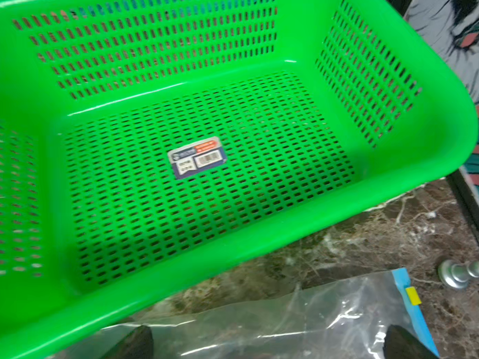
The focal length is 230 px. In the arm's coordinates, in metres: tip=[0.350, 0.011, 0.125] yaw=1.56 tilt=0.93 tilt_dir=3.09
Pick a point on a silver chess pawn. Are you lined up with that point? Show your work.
Silver chess pawn: pixel (463, 274)
Where the gripper would land if lowered straight down: (261, 333)
Gap right in the image ≈ 0.193 m
Gap up in the image ≈ 0.048 m
Image right, in the arm's axes = (cos(yaw), sin(yaw)) = (cos(1.56), sin(1.56)) = (0.011, 1.000)
Image up, in the arm's axes = (-sin(yaw), cos(yaw)) = (-1.000, 0.011)
Move = gap right × image right + gap up × image up = 0.193 × (0.011, 1.000) + 0.048 × (-1.000, 0.011) = (-0.046, 0.194) m
New position = tip + move = (0.350, 0.011) + (-0.046, 0.194) = (0.304, 0.205) m
Length of the move = √((-0.046)² + 0.194²) = 0.199 m
Lined up (within 0.02 m)? 0.199 ≥ 0.02, so no
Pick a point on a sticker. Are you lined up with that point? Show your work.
Sticker: pixel (196, 158)
Where the gripper would land if lowered straight down: (261, 333)
Gap right in the image ≈ -0.072 m
Gap up in the image ≈ 0.153 m
Image right, in the arm's axes = (cos(yaw), sin(yaw)) = (cos(1.56), sin(1.56)) = (0.011, 1.000)
Image up, in the arm's axes = (-sin(yaw), cos(yaw)) = (-1.000, 0.011)
Move = gap right × image right + gap up × image up = -0.072 × (0.011, 1.000) + 0.153 × (-1.000, 0.011) = (-0.154, -0.070) m
New position = tip + move = (0.350, 0.011) + (-0.154, -0.070) = (0.196, -0.059) m
Length of the move = √((-0.154)² + (-0.070)²) = 0.169 m
Lined up (within 0.02 m)? 0.169 ≥ 0.02, so no
